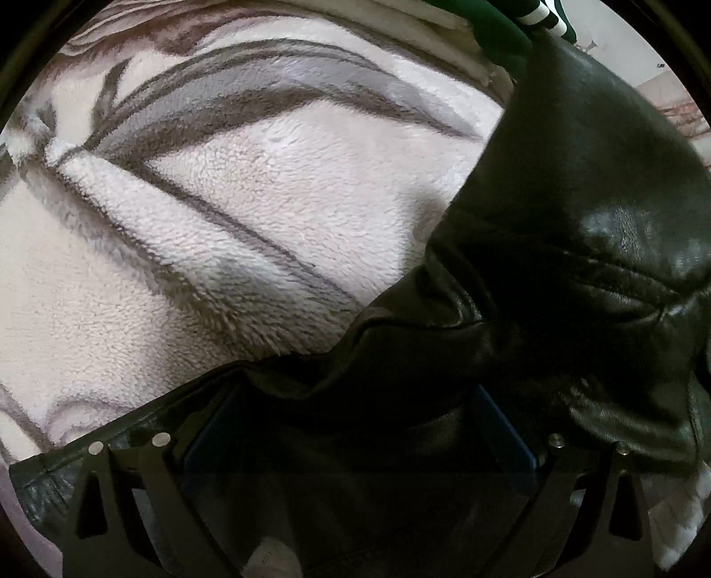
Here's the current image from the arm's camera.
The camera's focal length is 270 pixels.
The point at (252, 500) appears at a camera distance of 97 mm.
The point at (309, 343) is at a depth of 123 mm.
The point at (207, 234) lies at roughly 113 mm from the camera.
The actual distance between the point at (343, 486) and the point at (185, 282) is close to 120 mm.
